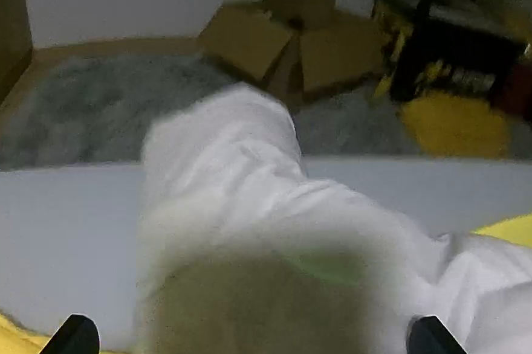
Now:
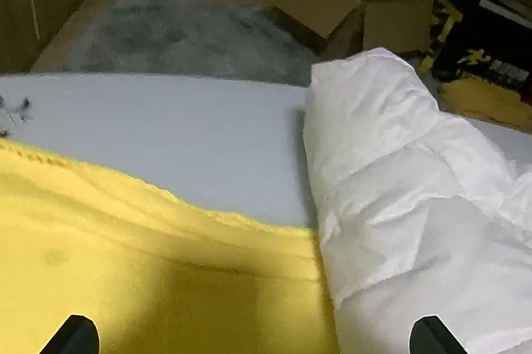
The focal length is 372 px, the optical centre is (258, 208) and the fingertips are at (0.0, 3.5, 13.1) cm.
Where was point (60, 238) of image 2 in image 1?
out of view
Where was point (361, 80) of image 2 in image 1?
[183, 143]
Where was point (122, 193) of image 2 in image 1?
out of view
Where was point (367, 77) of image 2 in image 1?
[190, 137]
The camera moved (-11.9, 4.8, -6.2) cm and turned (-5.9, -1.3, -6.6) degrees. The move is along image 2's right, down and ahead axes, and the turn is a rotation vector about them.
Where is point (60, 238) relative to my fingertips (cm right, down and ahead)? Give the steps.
Same point in image 1: out of view, so can't triangulate
Depth by eye ≈ 26.5 cm
Right of the camera ≈ -15.8 cm
Down from the camera ≈ 2.4 cm
Offset = (right, down, depth) - fingertips = (-15.8, 2.4, 26.5) - (0.0, 3.5, 13.1) = (-15.8, -1.1, 13.4) cm
Between the fingers? no
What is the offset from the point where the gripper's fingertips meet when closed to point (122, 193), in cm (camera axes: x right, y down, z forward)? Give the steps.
Same point in image 1: out of view, so can't triangulate
Depth by eye ≈ 27.4 cm
Right of the camera ≈ -10.5 cm
Down from the camera ≈ -1.2 cm
Offset = (right, down, depth) - fingertips = (-10.5, -1.2, 27.4) - (0.0, 3.5, 13.1) = (-10.5, -4.7, 14.3) cm
Between the fingers? no
